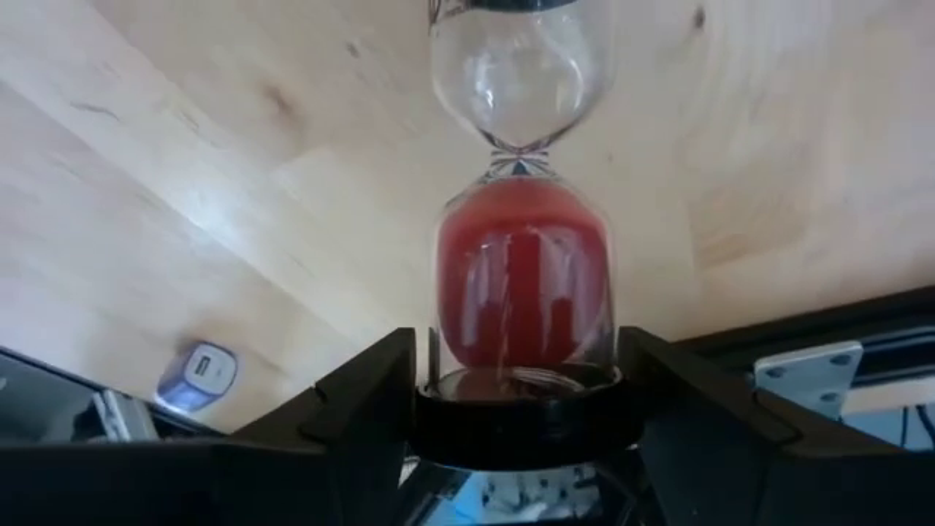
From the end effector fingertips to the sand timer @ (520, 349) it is 2.3 cm.
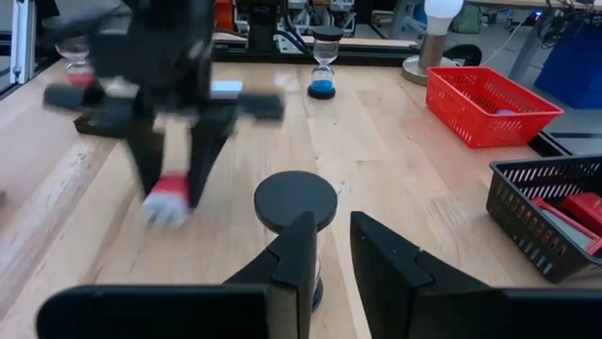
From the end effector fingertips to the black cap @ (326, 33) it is 39.0 cm.
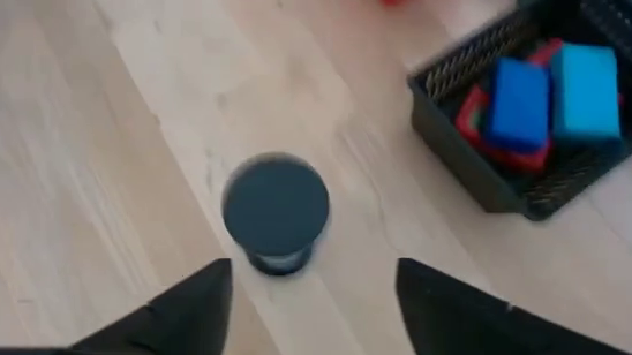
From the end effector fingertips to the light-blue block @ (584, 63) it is 25.9 cm.
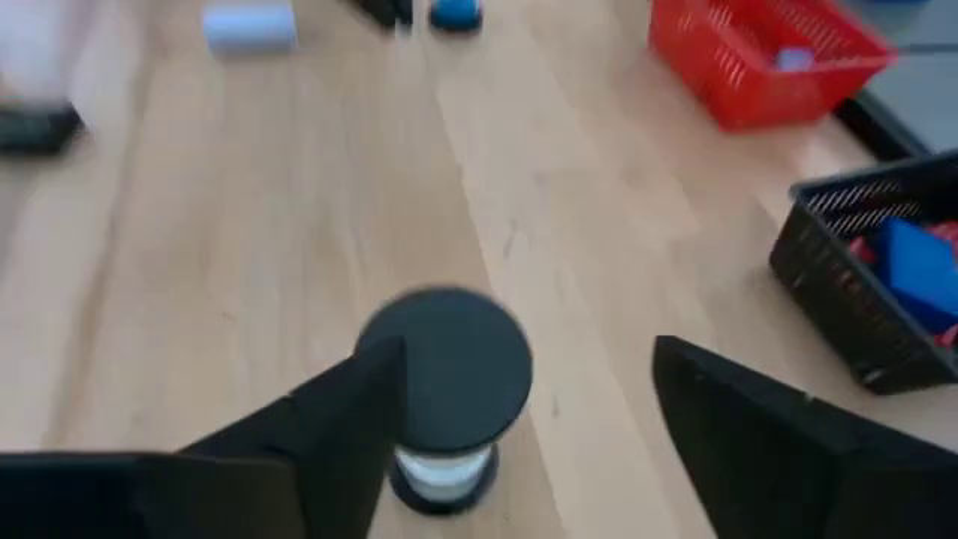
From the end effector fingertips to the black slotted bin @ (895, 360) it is 20.3 cm.
